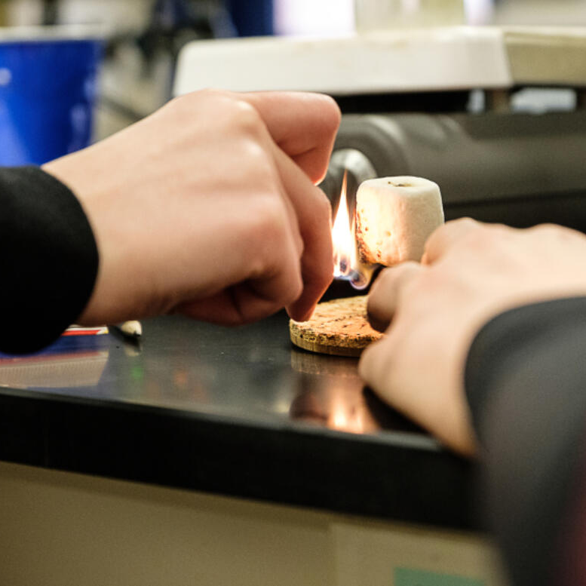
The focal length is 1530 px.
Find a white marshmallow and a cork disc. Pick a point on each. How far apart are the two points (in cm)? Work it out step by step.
White marshmallow: pixel (396, 218), depth ≈ 46.2 cm
Cork disc: pixel (335, 328), depth ≈ 46.6 cm
Difference across the image ≈ 3.8 cm
Depth difference = 46.6 - 46.2 = 0.4 cm
Straight-line distance = √(difference across the image² + depth difference²) = √(3.8² + 0.4²) = 3.8 cm
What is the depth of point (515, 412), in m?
0.339
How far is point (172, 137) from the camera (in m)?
0.425
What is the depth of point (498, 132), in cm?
63.8
